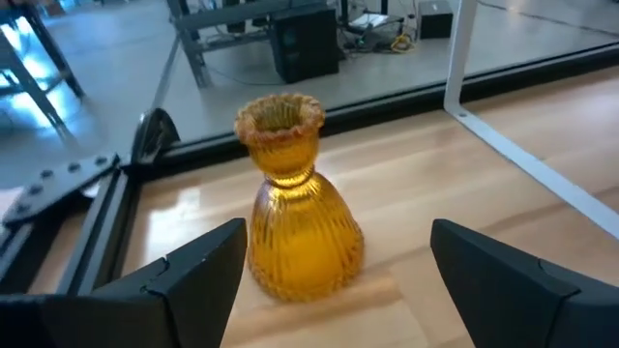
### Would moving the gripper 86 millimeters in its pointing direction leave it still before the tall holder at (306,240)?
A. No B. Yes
A.

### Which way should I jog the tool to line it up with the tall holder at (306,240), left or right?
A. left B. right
A.

